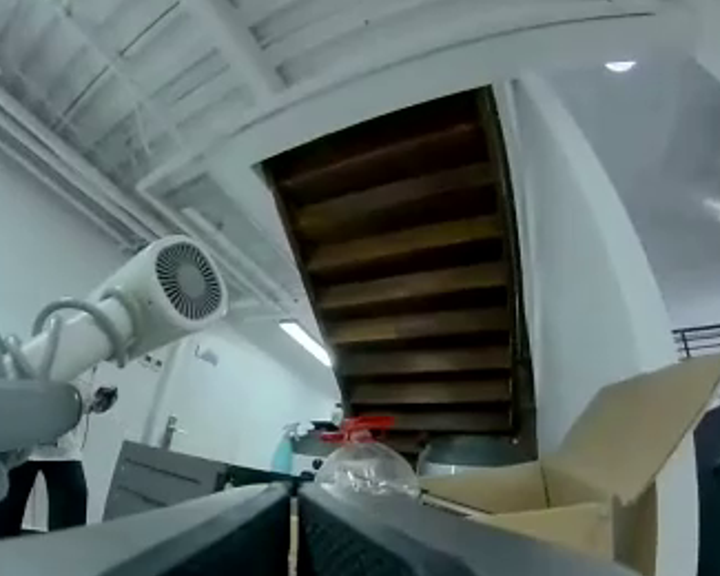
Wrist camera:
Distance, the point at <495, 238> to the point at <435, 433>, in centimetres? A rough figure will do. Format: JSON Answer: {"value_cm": 149}
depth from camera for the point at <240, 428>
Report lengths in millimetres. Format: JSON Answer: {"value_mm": 3088}
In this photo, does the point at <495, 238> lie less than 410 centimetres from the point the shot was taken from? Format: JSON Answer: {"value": true}
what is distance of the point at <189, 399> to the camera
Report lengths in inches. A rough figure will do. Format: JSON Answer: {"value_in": 101}
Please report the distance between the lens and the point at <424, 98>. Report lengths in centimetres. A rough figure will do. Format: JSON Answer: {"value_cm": 144}
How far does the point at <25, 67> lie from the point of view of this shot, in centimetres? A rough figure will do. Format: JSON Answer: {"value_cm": 121}
